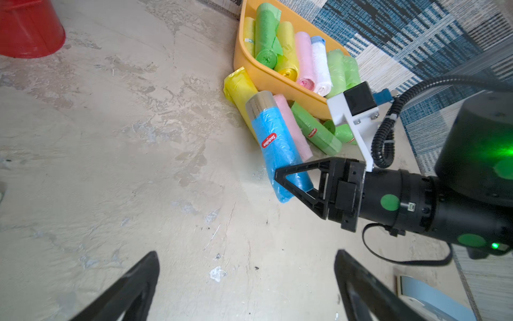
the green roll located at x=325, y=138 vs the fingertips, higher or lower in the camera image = higher
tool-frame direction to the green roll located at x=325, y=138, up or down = down
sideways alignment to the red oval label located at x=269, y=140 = right 31 millimeters
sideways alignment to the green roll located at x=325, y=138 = right 168 millimeters
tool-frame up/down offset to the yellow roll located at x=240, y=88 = up 43 millimeters
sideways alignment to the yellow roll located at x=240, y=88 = left 13 millimeters
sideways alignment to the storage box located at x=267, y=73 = right 35 millimeters
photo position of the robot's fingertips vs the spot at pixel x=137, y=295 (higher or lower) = higher
